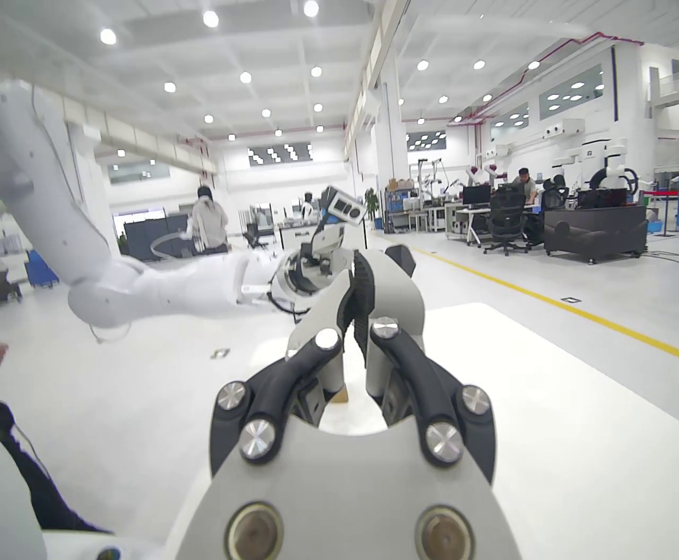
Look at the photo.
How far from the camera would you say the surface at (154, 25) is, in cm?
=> 297.4 cm.
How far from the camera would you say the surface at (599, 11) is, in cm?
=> 350.9 cm.
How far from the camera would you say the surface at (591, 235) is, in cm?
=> 294.1 cm.
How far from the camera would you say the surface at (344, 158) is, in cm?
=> 658.1 cm.
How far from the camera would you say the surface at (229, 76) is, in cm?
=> 431.4 cm.
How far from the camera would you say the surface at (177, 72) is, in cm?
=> 394.9 cm.
